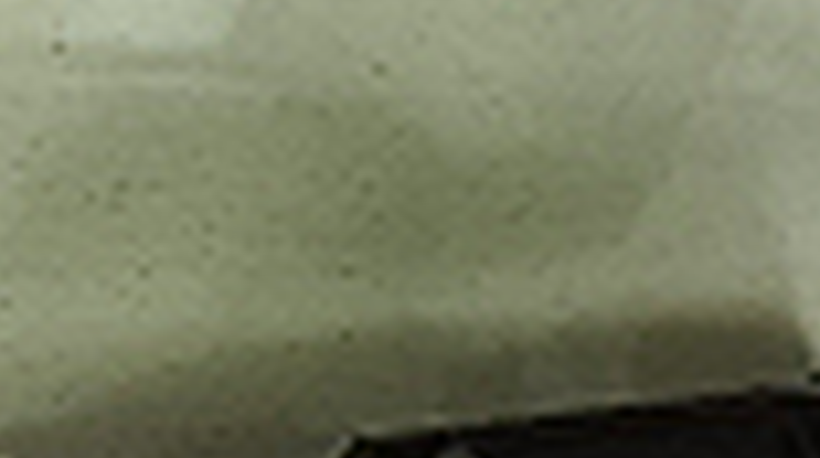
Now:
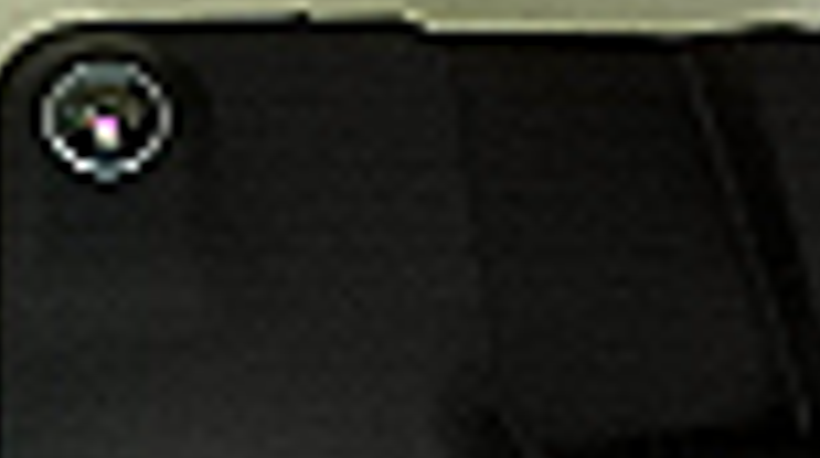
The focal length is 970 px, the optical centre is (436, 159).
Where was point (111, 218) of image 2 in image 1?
out of view
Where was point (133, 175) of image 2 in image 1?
out of view
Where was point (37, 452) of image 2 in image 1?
out of view
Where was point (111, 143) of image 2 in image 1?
out of view
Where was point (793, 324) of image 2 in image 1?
out of view
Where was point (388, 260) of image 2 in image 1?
out of view
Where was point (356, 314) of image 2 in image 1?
out of view
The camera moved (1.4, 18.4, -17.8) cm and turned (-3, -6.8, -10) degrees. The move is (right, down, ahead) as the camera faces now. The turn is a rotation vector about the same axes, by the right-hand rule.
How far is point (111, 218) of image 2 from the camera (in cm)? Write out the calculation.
In image 1: out of view, so can't triangulate
Estimated depth ≈ 43.3 cm
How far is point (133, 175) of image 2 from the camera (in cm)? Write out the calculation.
In image 1: out of view, so can't triangulate
Estimated depth ≈ 44.0 cm
